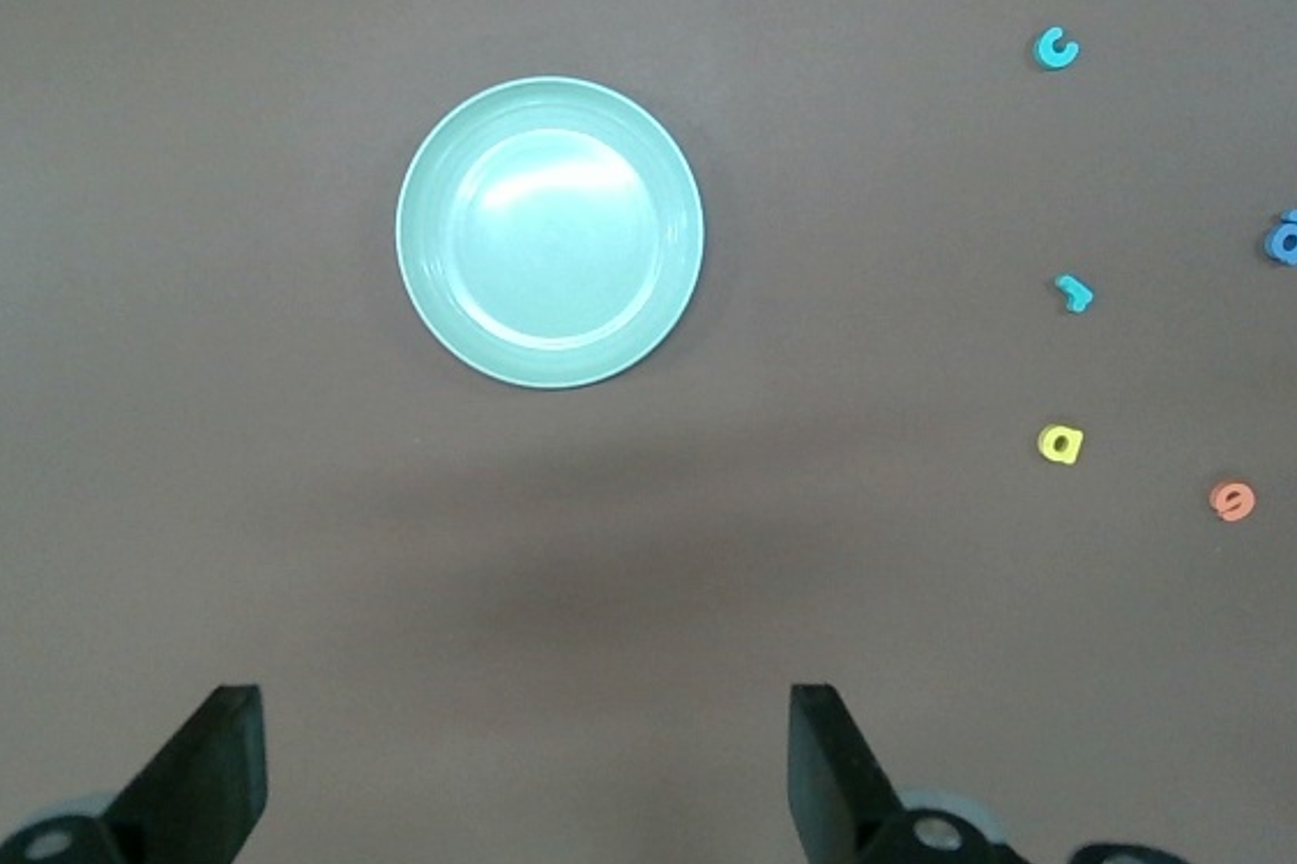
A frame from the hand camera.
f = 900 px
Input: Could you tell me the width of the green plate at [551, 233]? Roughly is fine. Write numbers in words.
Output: eight inches
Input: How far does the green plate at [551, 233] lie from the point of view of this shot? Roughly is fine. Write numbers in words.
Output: twenty-three inches
